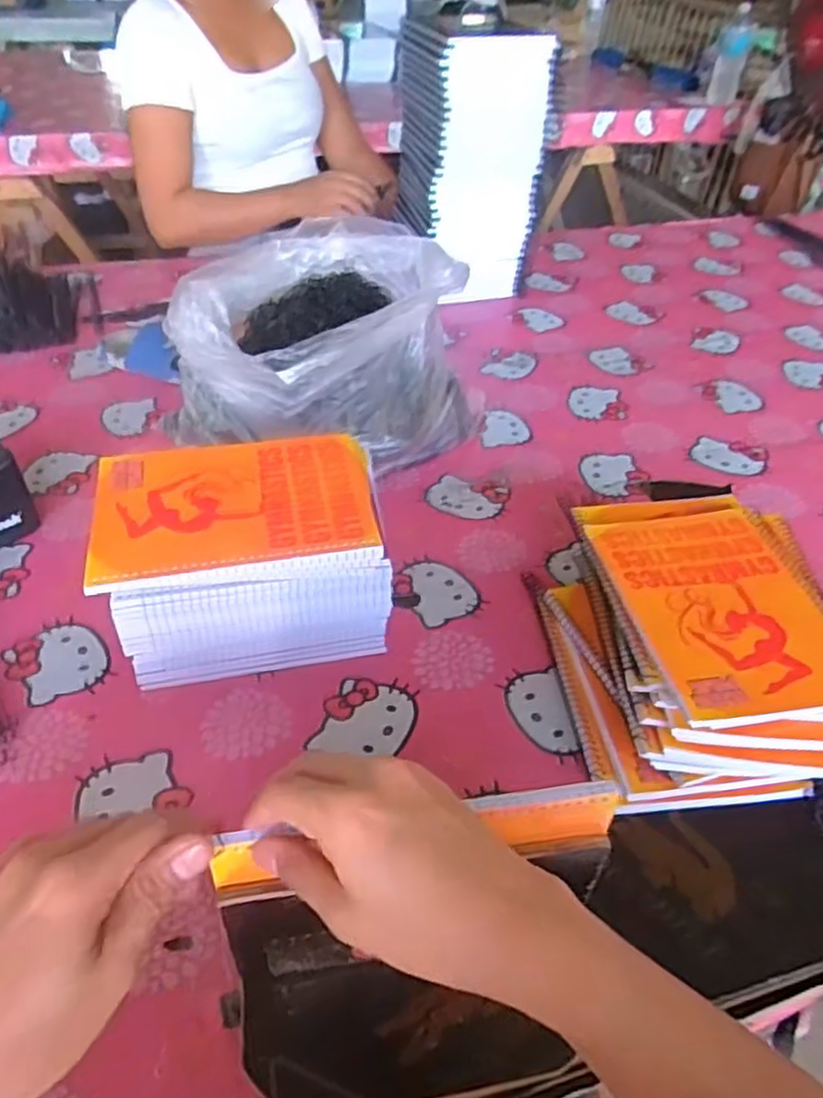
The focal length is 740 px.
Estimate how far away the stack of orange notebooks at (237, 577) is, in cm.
59.6
